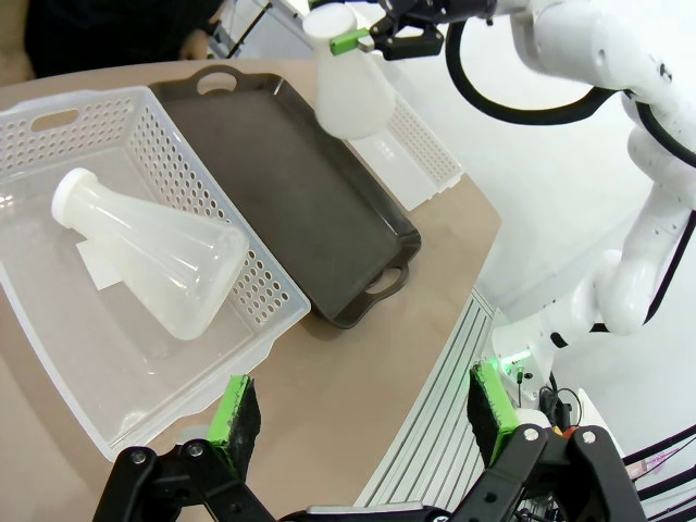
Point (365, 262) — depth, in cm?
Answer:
54.1 cm.
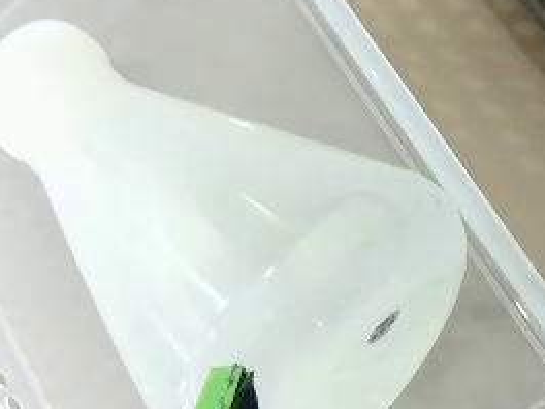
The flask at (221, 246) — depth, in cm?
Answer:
18.7 cm.
